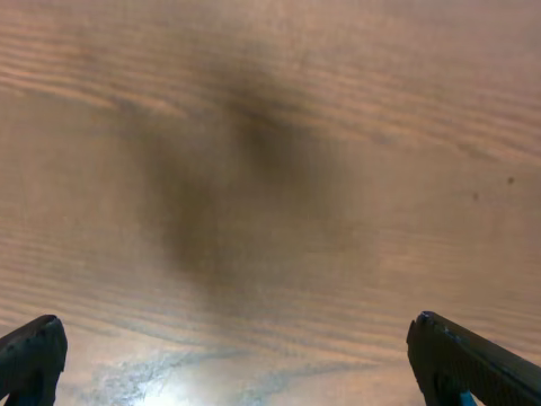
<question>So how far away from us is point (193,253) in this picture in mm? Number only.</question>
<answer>281</answer>
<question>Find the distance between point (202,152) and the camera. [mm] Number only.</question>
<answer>302</answer>
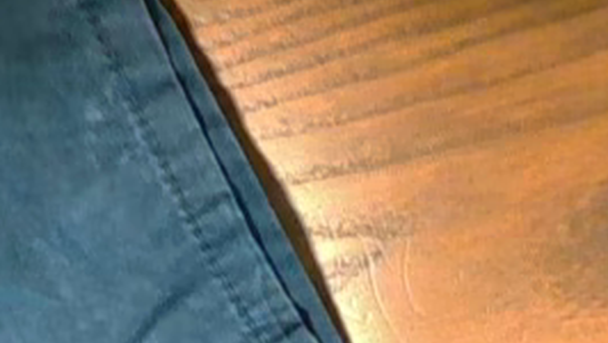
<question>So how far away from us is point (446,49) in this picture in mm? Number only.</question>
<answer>164</answer>
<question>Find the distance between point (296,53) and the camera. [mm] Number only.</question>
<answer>161</answer>
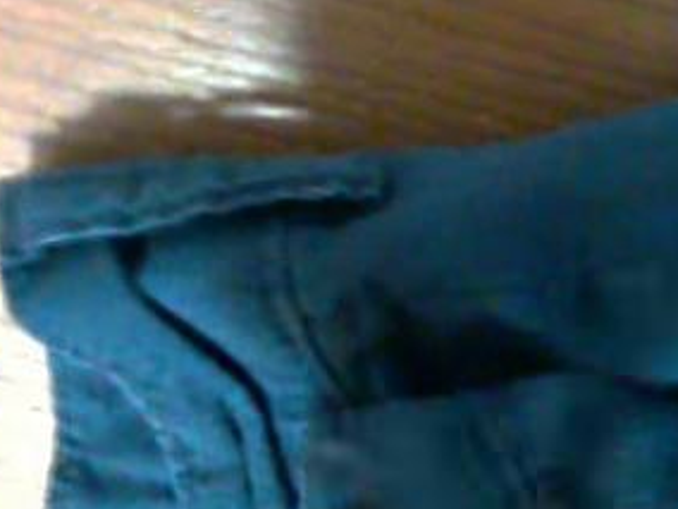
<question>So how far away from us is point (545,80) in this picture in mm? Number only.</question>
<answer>101</answer>
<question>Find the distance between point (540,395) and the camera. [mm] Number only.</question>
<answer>112</answer>
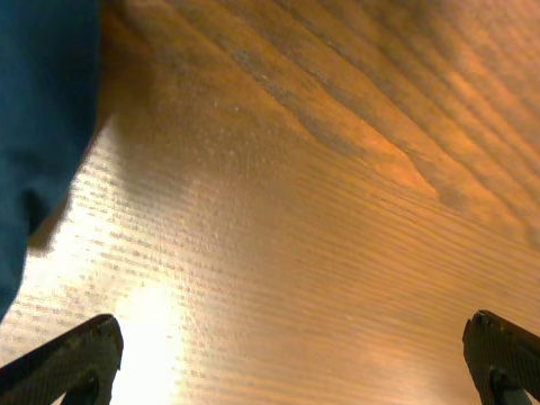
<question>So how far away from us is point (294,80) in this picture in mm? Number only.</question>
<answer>159</answer>
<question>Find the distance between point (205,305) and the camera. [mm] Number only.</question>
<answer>184</answer>
